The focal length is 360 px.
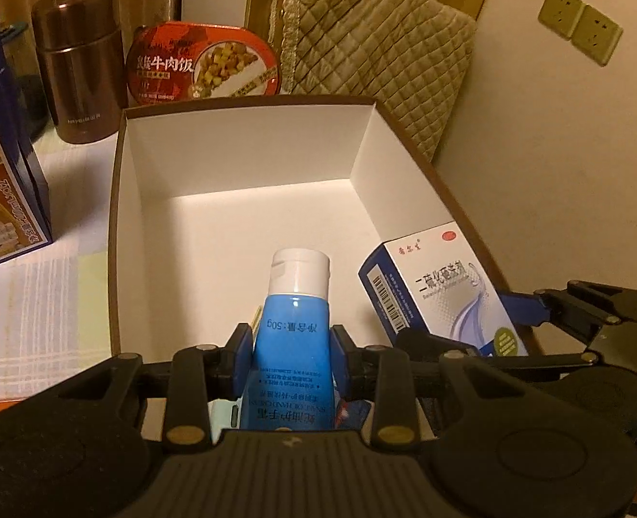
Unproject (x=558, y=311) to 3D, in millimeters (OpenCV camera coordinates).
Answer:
(139, 31, 172)

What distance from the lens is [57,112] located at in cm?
33.3

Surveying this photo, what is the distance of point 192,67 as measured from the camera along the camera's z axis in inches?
15.20

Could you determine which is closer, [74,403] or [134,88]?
[74,403]

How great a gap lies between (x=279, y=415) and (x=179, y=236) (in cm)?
25.3

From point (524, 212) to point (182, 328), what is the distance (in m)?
0.702

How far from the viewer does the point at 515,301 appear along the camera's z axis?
0.195 metres

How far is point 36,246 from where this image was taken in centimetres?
27.8

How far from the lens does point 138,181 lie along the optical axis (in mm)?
315

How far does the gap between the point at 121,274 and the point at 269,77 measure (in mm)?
319

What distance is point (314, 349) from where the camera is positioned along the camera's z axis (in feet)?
0.444

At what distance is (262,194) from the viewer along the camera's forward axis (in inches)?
14.99

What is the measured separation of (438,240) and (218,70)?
34.8 cm

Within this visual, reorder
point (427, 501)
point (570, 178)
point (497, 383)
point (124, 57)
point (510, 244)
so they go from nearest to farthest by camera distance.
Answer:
point (427, 501), point (497, 383), point (124, 57), point (570, 178), point (510, 244)

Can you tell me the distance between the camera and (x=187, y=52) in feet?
1.220

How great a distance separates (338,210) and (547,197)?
50.3 centimetres

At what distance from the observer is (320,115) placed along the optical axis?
32.9 centimetres

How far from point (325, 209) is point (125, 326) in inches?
10.22

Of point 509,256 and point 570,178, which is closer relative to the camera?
point 570,178

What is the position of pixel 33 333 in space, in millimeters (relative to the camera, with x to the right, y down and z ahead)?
(-249, 70, 239)

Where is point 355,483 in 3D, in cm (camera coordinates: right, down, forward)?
(0.7, 3.7, 5.0)

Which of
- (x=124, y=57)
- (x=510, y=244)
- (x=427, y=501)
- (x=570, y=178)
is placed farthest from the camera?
(x=510, y=244)

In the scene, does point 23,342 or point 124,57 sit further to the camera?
point 124,57
